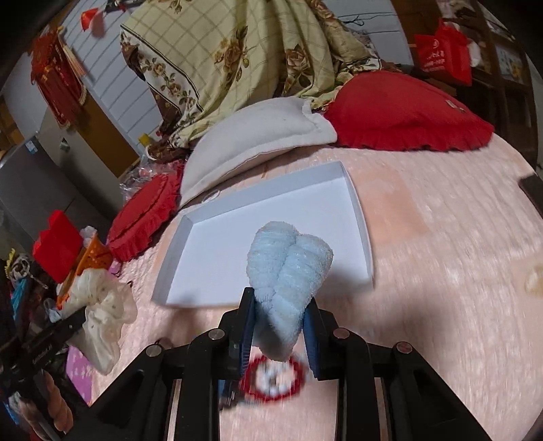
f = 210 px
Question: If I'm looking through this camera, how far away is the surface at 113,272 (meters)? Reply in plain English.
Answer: In camera coordinates, the surface at 113,272 has a depth of 0.541 meters.

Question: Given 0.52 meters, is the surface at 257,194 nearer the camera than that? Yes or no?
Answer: Yes

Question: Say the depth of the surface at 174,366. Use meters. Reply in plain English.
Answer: From the viewpoint of this photo, the surface at 174,366 is 0.060 meters away.

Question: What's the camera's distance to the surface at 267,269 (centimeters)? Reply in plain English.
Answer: From the viewpoint of this photo, the surface at 267,269 is 11.0 centimeters away.

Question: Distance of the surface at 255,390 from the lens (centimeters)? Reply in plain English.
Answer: Relative to the camera, the surface at 255,390 sits at a depth of 17.7 centimeters.

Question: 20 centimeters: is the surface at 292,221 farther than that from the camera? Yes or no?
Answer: Yes

